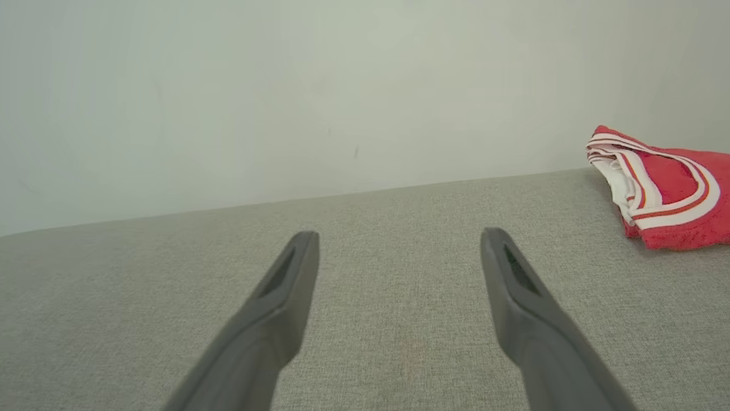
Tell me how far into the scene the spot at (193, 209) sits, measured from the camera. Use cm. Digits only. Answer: 70.4
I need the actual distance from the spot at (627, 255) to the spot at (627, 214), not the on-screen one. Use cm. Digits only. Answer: 3.9
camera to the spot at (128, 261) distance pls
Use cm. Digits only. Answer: 40.2
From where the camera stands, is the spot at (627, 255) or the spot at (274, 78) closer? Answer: spot at (627, 255)
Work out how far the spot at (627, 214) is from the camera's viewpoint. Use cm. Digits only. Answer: 28.6
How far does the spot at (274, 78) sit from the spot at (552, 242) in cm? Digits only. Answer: 44.9
